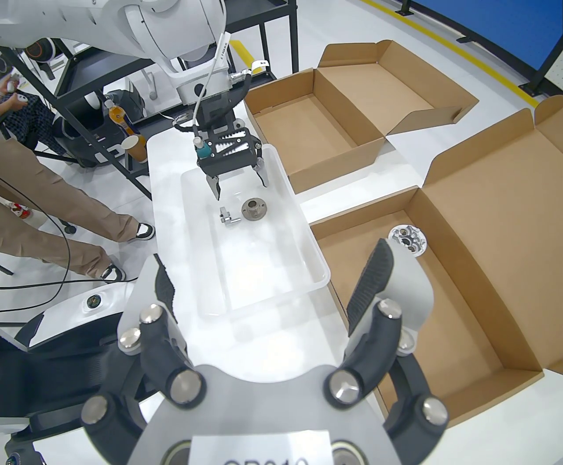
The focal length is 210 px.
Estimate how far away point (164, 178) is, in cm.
53.4
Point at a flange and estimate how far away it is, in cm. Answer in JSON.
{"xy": [251, 208], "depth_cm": 46.0}
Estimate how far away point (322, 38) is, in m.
1.790
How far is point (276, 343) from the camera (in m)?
0.351
